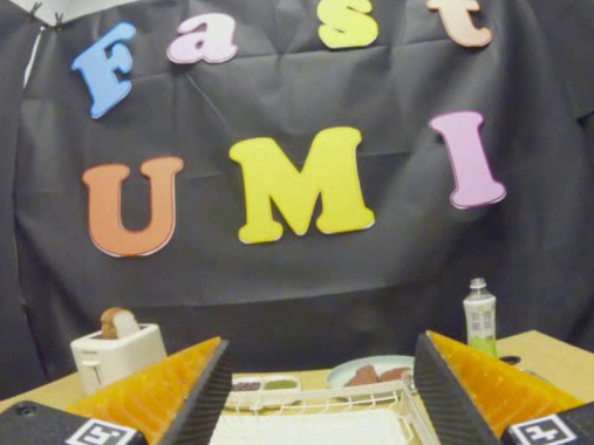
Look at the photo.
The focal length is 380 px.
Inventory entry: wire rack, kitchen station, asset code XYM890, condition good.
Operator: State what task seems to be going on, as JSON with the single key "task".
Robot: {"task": "a gripper facing a white wire rack on a table, possibly to handle dishes or kitchen items; the exact task is unclear"}
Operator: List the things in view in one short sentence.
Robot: A toaster with bread, a bottle, a white wire rack, a plate with reddish items, small dishes, a gripper's two fingers, and colourful letters on a black cloth are in view.
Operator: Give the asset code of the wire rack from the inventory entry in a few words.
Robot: XYM890
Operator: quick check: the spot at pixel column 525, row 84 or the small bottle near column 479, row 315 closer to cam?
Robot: The small bottle near column 479, row 315.
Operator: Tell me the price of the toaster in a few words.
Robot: Can't tell from the photo.
